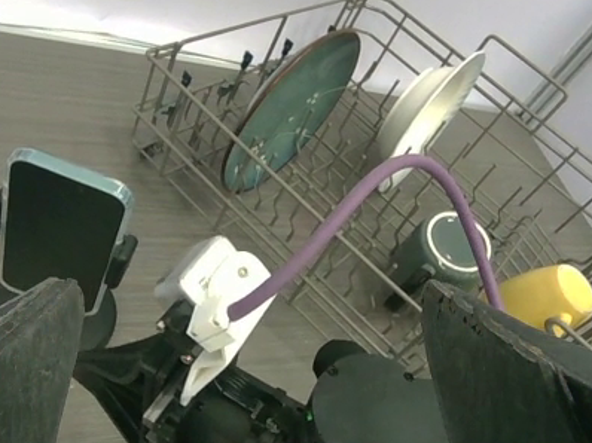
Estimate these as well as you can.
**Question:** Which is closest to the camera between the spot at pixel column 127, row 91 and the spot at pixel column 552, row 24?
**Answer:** Looks like the spot at pixel column 127, row 91.

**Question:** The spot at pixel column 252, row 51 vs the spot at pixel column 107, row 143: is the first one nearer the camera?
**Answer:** No

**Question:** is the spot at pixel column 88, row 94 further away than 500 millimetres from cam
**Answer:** Yes

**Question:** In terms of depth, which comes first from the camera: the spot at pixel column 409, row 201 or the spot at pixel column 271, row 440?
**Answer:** The spot at pixel column 271, row 440 sits closer.

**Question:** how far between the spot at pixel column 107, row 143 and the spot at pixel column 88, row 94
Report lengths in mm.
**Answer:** Around 86 millimetres.

